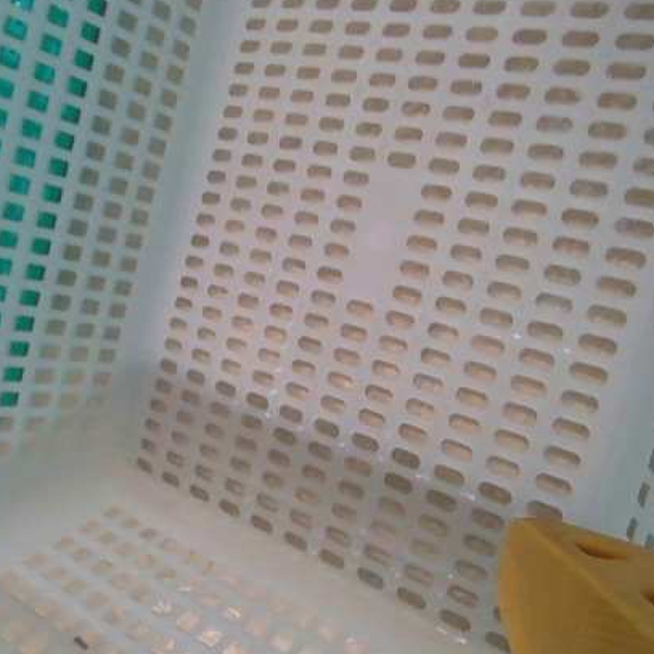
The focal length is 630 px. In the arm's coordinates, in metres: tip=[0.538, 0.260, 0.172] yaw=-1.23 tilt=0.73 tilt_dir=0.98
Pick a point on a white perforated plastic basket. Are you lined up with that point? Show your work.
White perforated plastic basket: pixel (328, 257)
Where the gripper would land, going straight down: (443, 450)
Gap right in the image ≈ -0.040 m
Gap up in the image ≈ 0.072 m
Image right, in the arm's axes = (cos(yaw), sin(yaw)) = (cos(-1.23), sin(-1.23)) = (0.334, -0.942)
Image up, in the arm's axes = (-sin(yaw), cos(yaw)) = (0.942, 0.334)
Move = gap right × image right + gap up × image up = -0.040 × (0.334, -0.942) + 0.072 × (0.942, 0.334) = (0.054, 0.062) m
New position = tip + move = (0.538, 0.260) + (0.054, 0.062) = (0.592, 0.322) m
Length of the move = √(0.054² + 0.062²) = 0.082 m
Lined up (within 0.02 m)? 0.082 ≥ 0.02, so no
